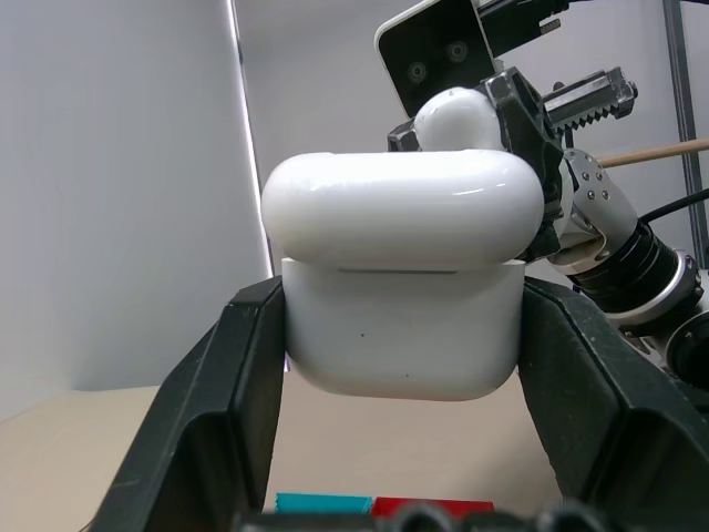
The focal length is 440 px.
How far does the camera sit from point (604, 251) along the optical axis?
0.262m

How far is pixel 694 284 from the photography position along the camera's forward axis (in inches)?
10.62

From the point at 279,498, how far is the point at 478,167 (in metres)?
0.280

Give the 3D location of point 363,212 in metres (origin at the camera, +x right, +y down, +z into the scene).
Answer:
(0.001, -0.010, 0.075)

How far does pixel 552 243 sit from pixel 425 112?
7.6 centimetres

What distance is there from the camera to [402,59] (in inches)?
7.02

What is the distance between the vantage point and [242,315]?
0.259 feet

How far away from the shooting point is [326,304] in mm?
89

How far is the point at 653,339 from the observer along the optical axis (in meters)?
0.282

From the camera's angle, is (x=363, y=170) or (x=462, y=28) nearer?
(x=363, y=170)

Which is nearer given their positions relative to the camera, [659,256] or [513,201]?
[513,201]

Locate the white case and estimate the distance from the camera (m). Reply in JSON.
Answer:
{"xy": [401, 288], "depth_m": 0.087}

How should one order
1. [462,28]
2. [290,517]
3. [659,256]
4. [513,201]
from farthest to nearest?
[659,256], [462,28], [513,201], [290,517]

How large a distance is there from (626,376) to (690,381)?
276mm

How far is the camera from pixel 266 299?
0.085 m

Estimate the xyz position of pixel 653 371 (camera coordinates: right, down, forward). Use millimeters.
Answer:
(43, 15, 62)

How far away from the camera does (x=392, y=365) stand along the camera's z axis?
89 mm

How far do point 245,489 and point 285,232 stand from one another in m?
0.043
